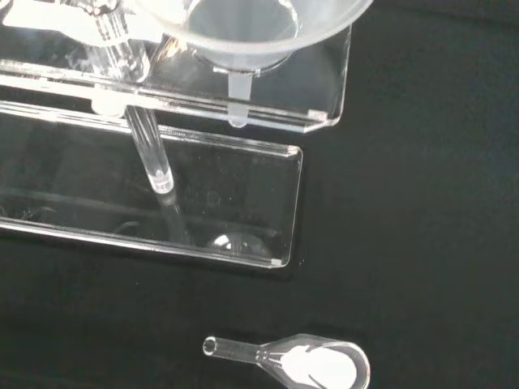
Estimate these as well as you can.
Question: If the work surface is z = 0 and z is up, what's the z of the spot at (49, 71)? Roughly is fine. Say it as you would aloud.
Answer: eighteen centimetres

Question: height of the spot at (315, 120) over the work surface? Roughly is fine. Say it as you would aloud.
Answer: eighteen centimetres

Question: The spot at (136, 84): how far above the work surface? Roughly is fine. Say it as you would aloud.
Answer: eighteen centimetres

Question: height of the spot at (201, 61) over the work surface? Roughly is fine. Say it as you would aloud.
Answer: eighteen centimetres

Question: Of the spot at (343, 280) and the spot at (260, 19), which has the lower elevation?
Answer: the spot at (343, 280)

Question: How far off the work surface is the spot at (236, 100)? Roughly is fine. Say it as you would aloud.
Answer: eighteen centimetres

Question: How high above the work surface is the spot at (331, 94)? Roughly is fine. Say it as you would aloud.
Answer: nineteen centimetres

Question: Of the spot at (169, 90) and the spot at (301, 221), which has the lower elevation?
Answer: the spot at (301, 221)

